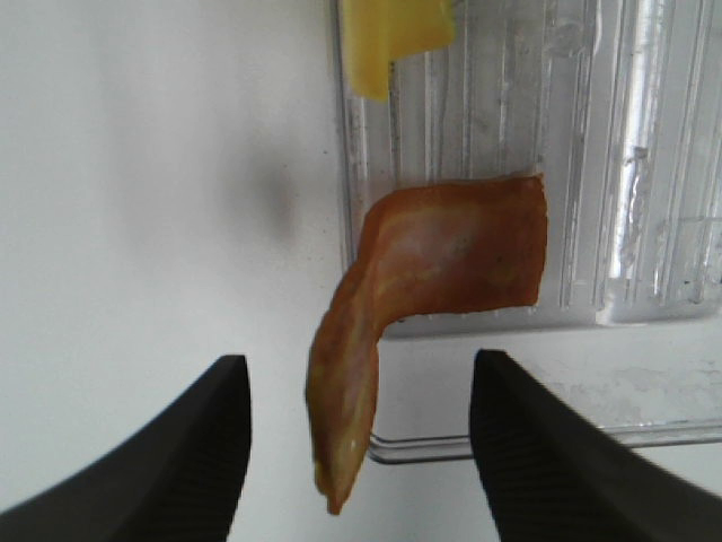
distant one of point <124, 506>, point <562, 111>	Point <562, 111>
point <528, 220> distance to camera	16.9 centimetres
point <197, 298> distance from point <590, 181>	12.8 centimetres
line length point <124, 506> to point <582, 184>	15.1 centimetres
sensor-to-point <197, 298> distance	17.9 centimetres
